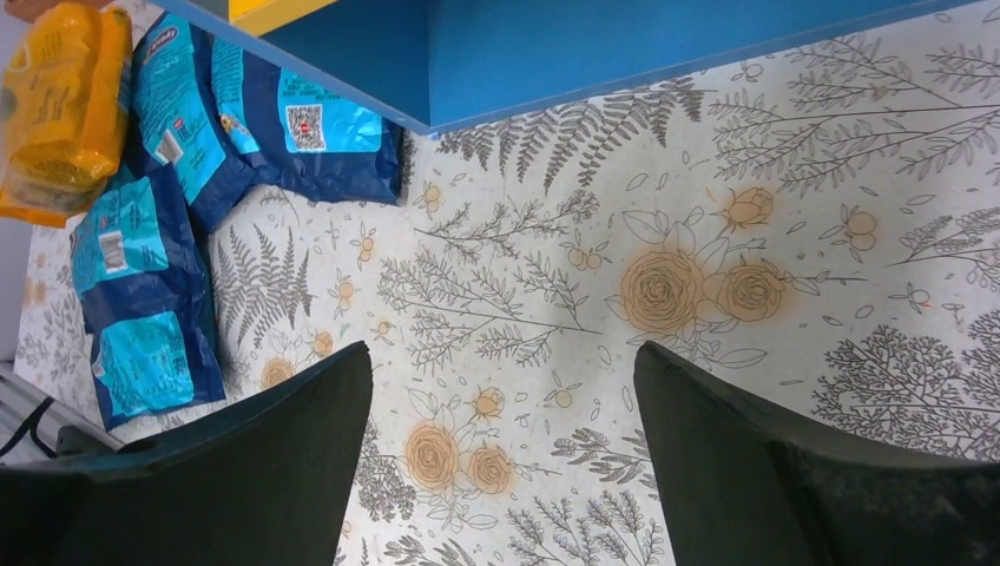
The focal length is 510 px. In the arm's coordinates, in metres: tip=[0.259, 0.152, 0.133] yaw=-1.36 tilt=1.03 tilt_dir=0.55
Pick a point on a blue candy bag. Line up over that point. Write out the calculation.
Blue candy bag: at (140, 274)
Spot straight below the gripper: (625, 338)
Error right in the picture ≈ -0.372 m
Error up in the picture ≈ 0.048 m
Picture right, in the arm's axes = (cos(yaw), sin(yaw)) = (cos(-1.36), sin(-1.36)) = (0.209, -0.978)
Picture up, in the arm's axes = (-sin(yaw), cos(yaw)) = (0.978, 0.209)
Move = error right * picture right + error up * picture up = -0.372 * (0.209, -0.978) + 0.048 * (0.978, 0.209) = (-0.031, 0.374) m
Goal = tip + move = (0.259, 0.152) + (-0.031, 0.374) = (0.228, 0.526) m
Distance to move = sqrt((-0.031)^2 + 0.374^2) = 0.375 m
Lined up already (within 0.02 m)? 0.375 >= 0.02, so no
